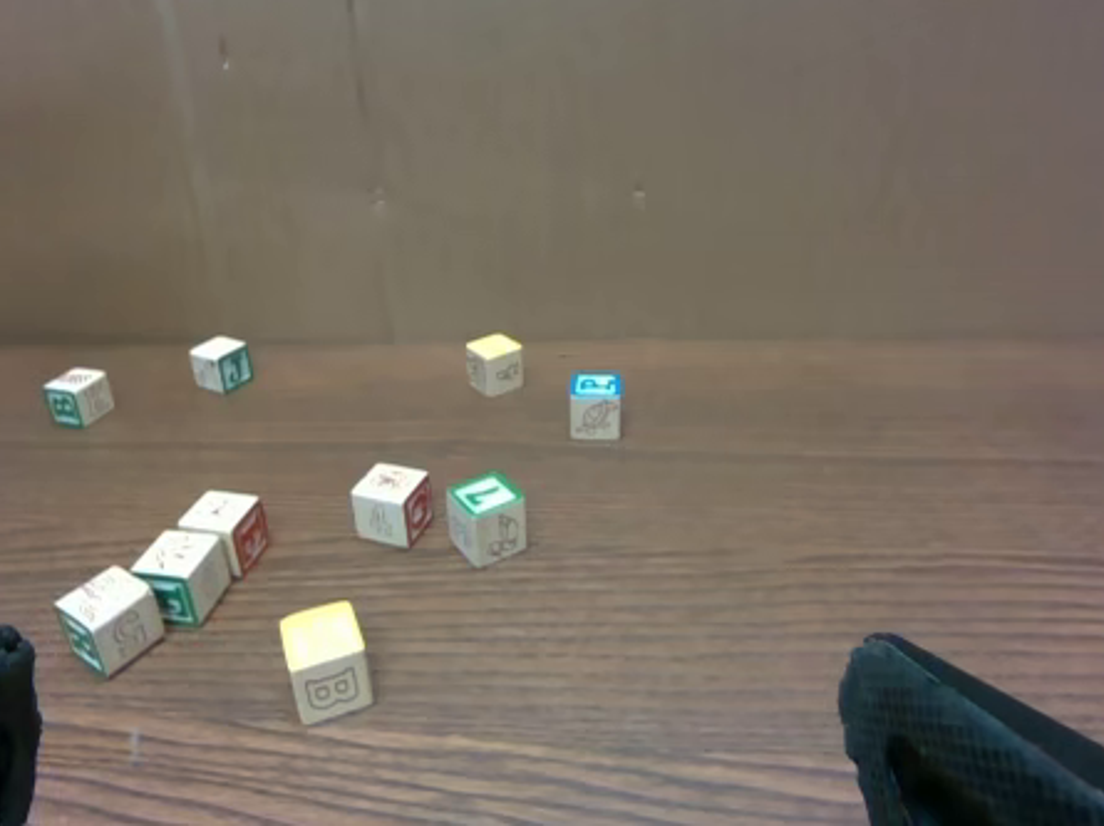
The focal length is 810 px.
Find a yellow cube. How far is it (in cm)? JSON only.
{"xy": [497, 350], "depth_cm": 54.3}
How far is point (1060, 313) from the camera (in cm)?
56.2
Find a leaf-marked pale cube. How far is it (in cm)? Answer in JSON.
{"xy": [321, 631], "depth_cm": 31.9}
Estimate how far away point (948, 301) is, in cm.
57.0
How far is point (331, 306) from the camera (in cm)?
64.8
